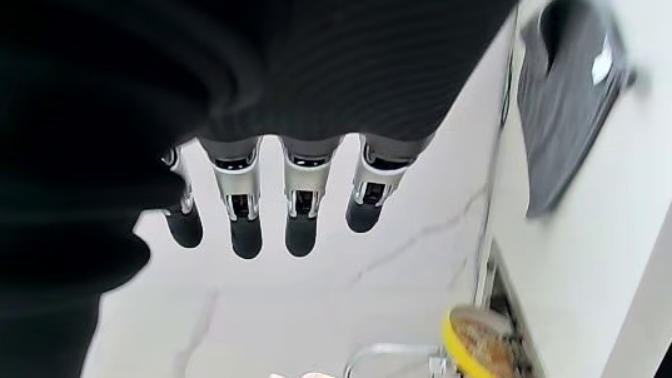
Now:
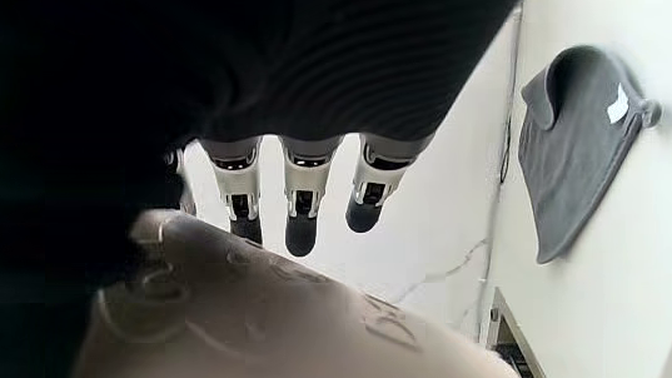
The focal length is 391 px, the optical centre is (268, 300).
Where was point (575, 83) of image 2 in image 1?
[567, 31]
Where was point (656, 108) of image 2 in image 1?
[632, 72]
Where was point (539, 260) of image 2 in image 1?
[529, 216]
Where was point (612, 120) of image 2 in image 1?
[595, 81]
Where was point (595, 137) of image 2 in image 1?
[582, 92]
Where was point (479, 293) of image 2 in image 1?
[478, 243]
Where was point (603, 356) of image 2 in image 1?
[576, 312]
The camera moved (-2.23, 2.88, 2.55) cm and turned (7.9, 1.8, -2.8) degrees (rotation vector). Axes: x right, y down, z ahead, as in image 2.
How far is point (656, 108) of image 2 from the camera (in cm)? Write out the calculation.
Match in image 1: (632, 72)
Lens distortion: small
With the camera's turn undone = (632, 72) rotated by (-7.9, -1.8, 2.8) degrees = (597, 160)
Shift in x = 597 - 656 = -59 px
Pixels from centre = 597 - 268 = 329 px
Depth = (focal length * move right - pixels from centre * move ahead) / shift = (391 * (-2.23) - 329 * 2.55) / (-59) = (-871.93 - 838.95) / (-59) = -1710.88 / (-59) = 29.0 cm
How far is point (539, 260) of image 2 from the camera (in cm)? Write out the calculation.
Match in image 1: (529, 216)
Lens distortion: small
With the camera's turn undone = (529, 216) rotated by (-7.9, -1.8, 2.8) degrees = (510, 284)
Shift in x = 510 - 539 = -29 px
Pixels from centre = 510 - 268 = 242 px
Depth = (focal length * move right - pixels from centre * move ahead) / shift = (391 * (-2.23) - 242 * 2.55) / (-29) = (-871.93 - 617.1) / (-29) = -1489.03 / (-29) = 51.3 cm
